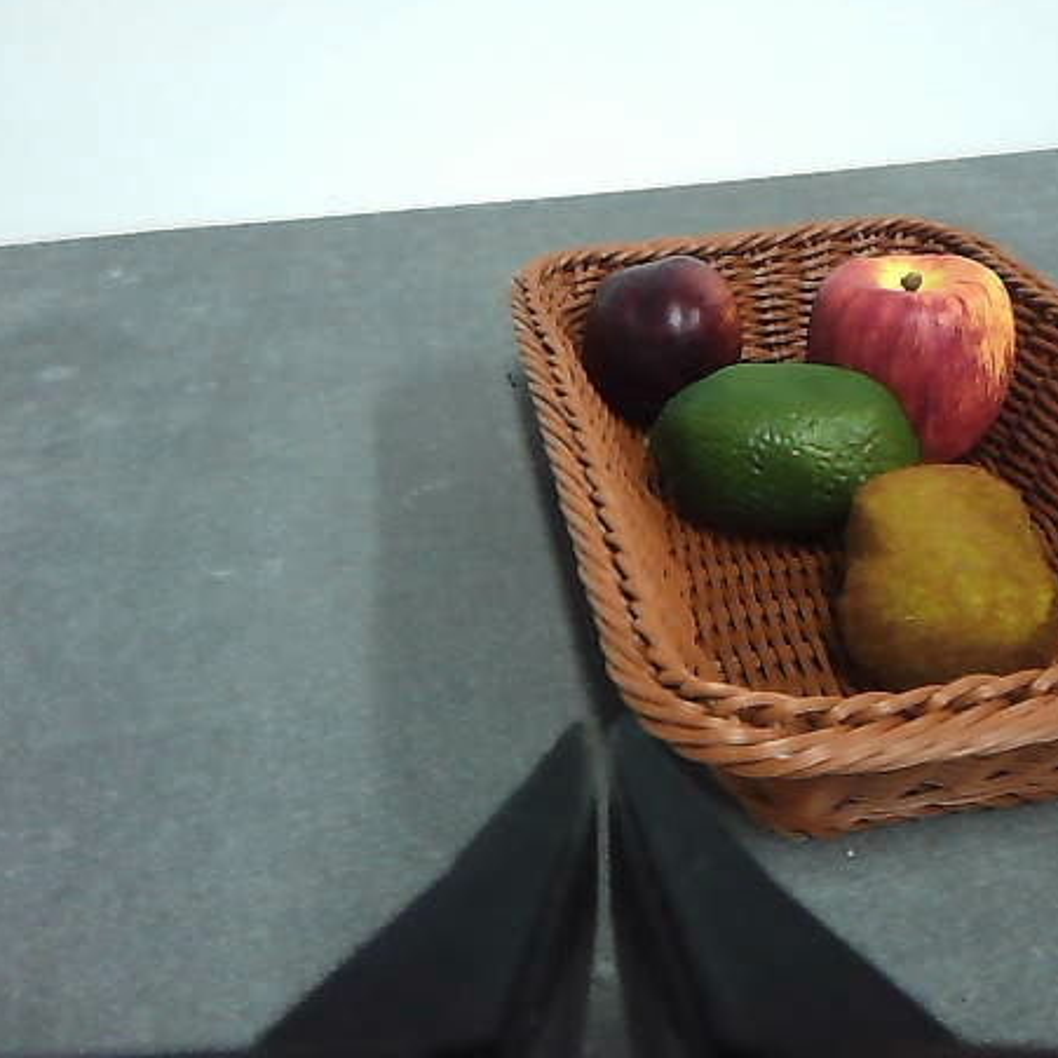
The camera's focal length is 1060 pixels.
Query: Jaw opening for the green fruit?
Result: 6 cm
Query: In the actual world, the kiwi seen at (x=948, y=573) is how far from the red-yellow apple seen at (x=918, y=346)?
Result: 11 cm
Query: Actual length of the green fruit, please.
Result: 9 cm
